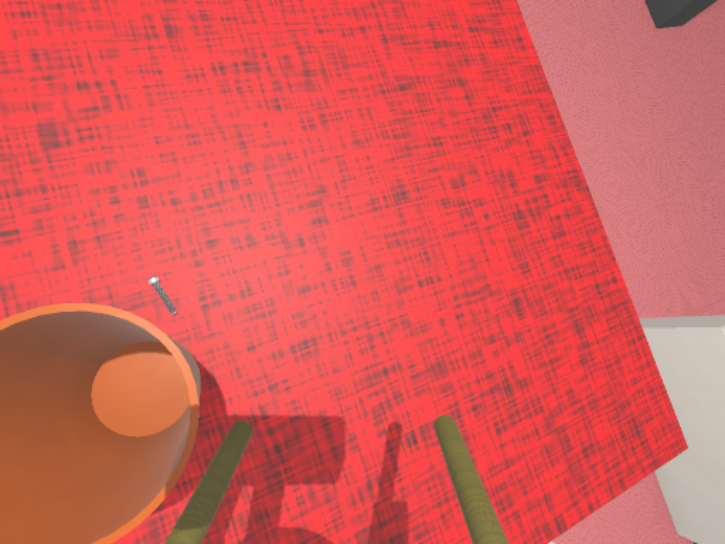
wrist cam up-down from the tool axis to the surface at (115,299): Up 39 mm
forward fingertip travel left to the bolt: 77 mm
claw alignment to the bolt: Left 117 mm / up 41 mm
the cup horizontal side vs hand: Left
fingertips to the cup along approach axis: 37 mm
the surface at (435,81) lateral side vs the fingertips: Right
